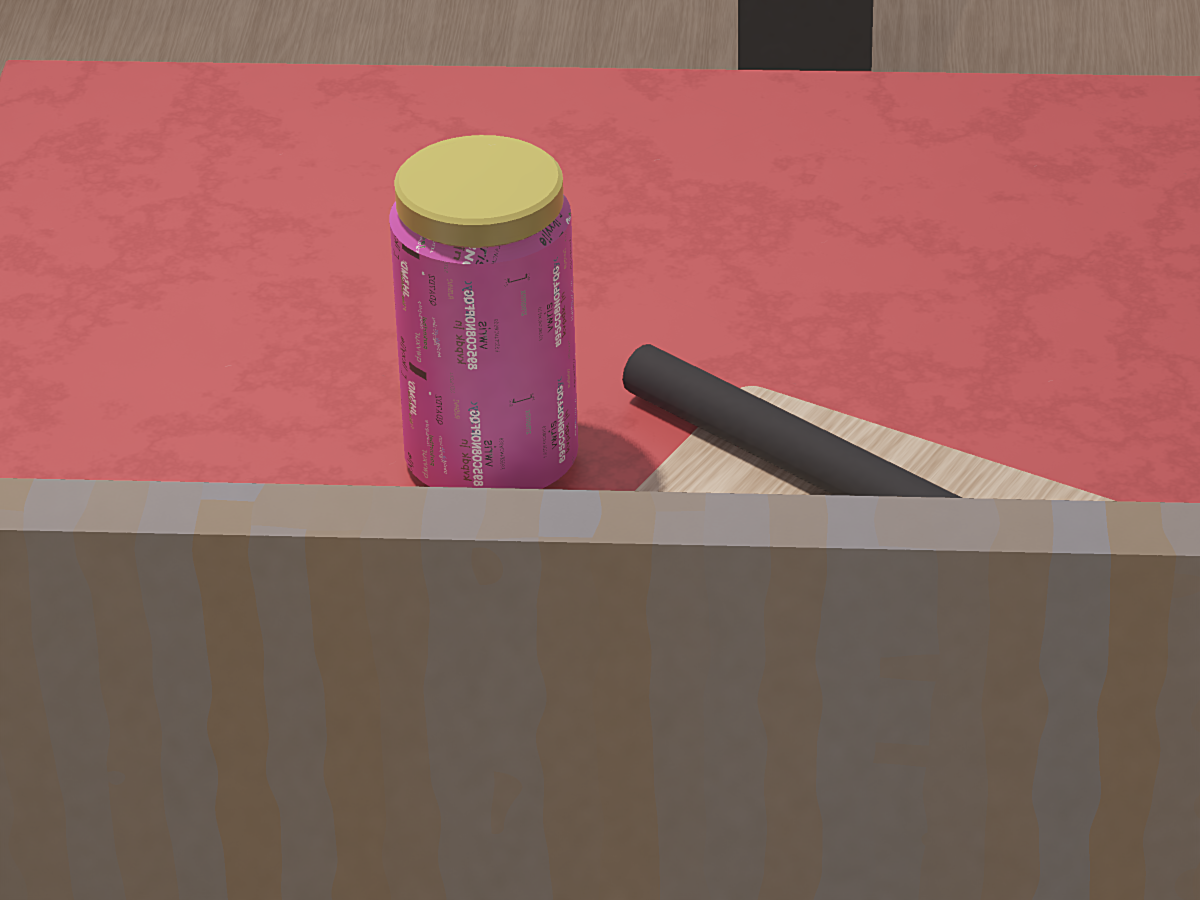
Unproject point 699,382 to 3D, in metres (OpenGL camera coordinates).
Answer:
(0.046, 0.031, -1.728)

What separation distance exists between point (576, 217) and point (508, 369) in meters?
0.260

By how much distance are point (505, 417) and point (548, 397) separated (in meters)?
0.022

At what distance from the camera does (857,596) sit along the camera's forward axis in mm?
845

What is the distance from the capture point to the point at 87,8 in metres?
4.030

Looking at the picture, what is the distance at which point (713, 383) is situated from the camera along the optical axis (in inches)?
67.96

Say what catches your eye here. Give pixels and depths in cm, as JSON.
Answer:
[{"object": "jar", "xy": [485, 314], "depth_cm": 163.1}]

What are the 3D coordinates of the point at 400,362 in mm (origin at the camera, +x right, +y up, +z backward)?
(-90, 39, -1680)

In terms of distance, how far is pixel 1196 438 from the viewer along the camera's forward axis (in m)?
1.727

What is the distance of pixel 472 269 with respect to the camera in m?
1.617

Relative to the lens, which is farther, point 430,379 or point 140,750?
point 430,379

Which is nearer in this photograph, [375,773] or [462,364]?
[375,773]

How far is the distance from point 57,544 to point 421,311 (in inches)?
31.36

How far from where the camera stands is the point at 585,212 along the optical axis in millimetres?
1899

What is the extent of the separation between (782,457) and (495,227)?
184 millimetres

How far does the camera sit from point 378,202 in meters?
1.911

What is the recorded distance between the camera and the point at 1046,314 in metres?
1.814
